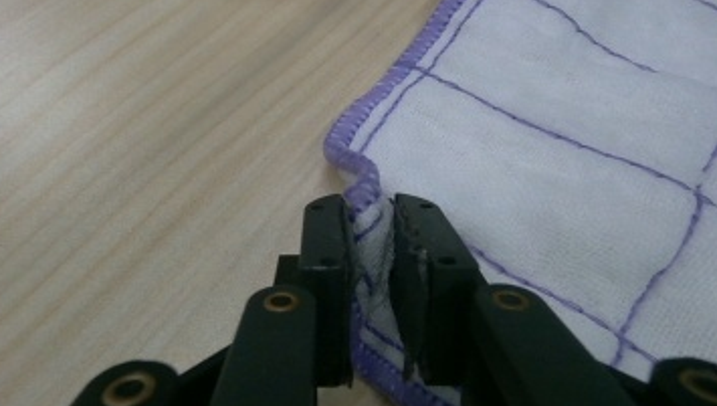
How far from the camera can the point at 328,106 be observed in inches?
5.35

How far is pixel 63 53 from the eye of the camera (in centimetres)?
14.1

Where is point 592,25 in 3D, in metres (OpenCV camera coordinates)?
(0.080, -0.061, 0.153)

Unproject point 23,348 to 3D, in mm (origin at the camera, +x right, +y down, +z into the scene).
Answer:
(-82, 36, 102)

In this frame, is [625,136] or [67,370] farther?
[625,136]

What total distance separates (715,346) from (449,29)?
0.11 m

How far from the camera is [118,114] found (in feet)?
0.43

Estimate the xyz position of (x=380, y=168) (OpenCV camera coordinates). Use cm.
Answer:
(0.5, -0.9, 11.3)

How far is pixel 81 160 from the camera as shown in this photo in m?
0.12

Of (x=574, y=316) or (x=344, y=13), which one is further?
(x=344, y=13)

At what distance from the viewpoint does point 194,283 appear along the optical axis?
0.11 meters

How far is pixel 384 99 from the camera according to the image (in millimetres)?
126

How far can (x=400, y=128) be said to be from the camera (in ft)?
0.40

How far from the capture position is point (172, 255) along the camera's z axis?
4.48 inches

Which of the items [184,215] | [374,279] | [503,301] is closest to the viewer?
[503,301]

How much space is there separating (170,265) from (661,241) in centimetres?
11.9

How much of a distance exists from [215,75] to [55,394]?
9.9cm

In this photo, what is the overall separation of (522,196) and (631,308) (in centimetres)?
3.3

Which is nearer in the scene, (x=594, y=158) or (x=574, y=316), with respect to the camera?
(x=574, y=316)

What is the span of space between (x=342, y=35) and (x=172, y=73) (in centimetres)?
5.8

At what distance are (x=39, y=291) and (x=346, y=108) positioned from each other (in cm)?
9.6

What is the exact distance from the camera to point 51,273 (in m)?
0.11

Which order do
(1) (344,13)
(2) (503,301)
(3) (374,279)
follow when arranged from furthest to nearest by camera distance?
(1) (344,13), (3) (374,279), (2) (503,301)
